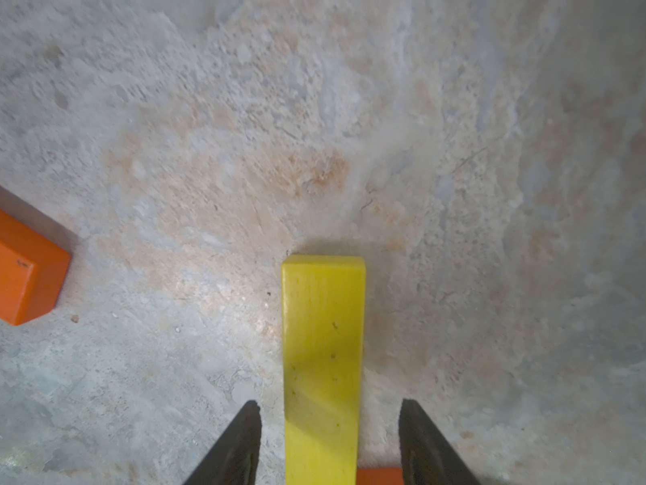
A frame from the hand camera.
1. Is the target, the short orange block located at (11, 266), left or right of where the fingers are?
Left.
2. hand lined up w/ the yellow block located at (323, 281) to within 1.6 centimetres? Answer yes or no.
No.
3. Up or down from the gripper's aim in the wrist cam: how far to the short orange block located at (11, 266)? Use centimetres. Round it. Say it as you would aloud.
Four centimetres up.
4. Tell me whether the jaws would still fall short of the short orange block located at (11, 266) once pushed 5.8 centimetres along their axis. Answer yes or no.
No.
